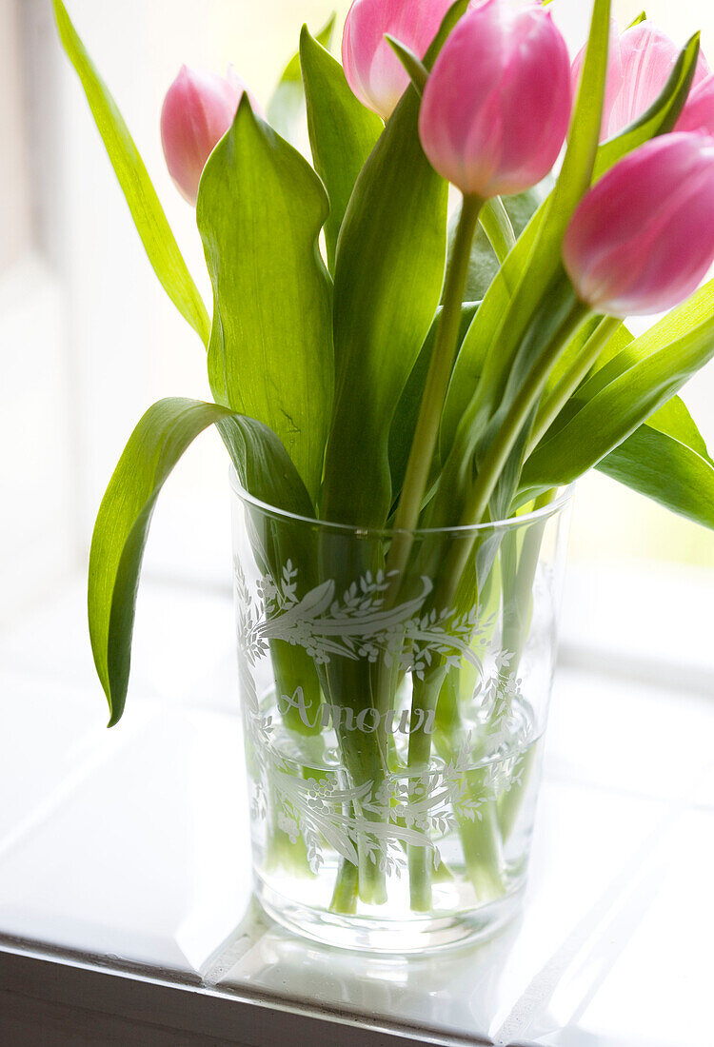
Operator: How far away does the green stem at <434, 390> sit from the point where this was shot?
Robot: approximately 45.0 cm
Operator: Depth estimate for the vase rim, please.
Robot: approximately 46.4 cm
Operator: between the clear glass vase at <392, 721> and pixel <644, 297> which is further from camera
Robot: the clear glass vase at <392, 721>
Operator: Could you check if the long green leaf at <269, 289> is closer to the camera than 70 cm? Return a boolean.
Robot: true
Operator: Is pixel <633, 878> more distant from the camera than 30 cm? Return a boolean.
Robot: true
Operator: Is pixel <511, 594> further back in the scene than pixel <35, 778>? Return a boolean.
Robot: false
